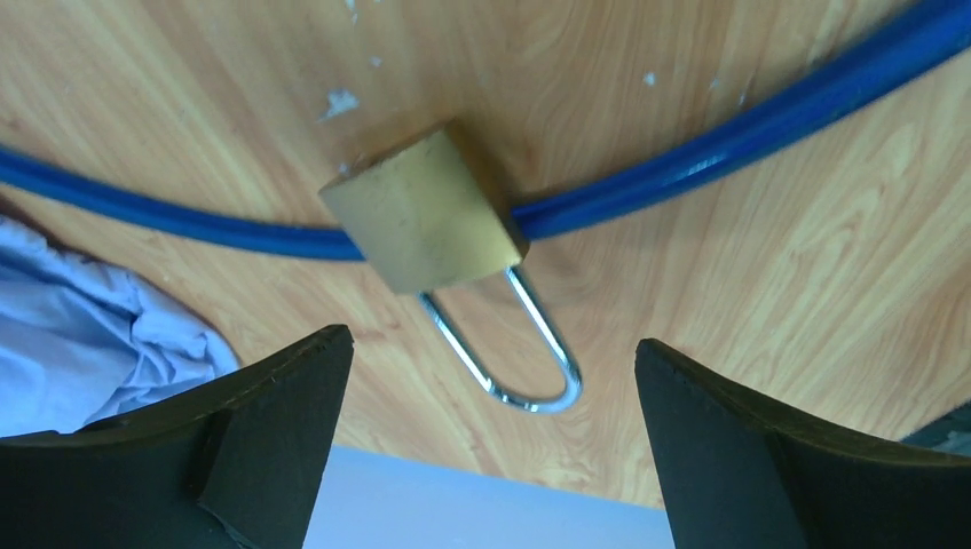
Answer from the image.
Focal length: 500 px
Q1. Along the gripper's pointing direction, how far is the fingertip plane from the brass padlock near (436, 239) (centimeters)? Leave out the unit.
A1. 2.2

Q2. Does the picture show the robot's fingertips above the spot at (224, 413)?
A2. yes

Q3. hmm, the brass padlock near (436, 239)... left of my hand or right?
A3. left

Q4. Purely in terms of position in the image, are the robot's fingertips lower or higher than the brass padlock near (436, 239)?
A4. lower

